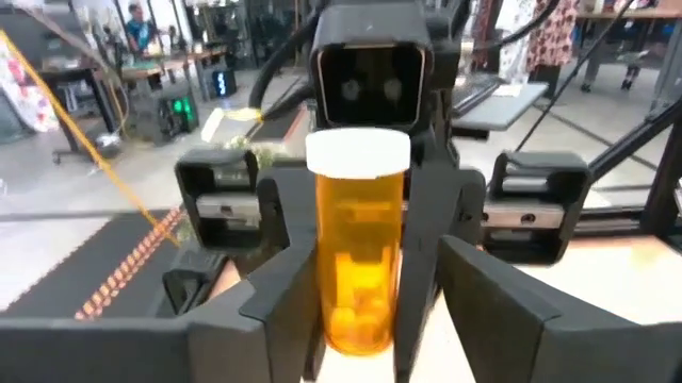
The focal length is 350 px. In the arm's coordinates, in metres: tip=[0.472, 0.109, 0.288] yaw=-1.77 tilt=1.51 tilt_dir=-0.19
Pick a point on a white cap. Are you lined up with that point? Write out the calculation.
White cap: pixel (352, 153)
Where the gripper would land if lowered straight down: (375, 255)
Offset right in the picture ≈ -0.005 m
Offset up in the picture ≈ -0.016 m (as if seen from straight overhead; perspective puts the point's pixel above the landing spot)
Picture right, in the arm's axes = (cos(yaw), sin(yaw)) = (cos(-1.77), sin(-1.77)) = (-0.198, -0.980)
Picture up, in the arm's axes = (-sin(yaw), cos(yaw)) = (0.980, -0.198)
Move = offset right × picture right + offset up × picture up = -0.005 × (-0.198, -0.980) + (-0.016) × (0.980, -0.198) = (-0.015, 0.008) m
New position = tip + move = (0.472, 0.109) + (-0.015, 0.008) = (0.457, 0.117) m
Distance to move = √((-0.015)² + 0.008²) = 0.017 m
Lined up (within 0.02 m)? 0.017 < 0.02, so yes
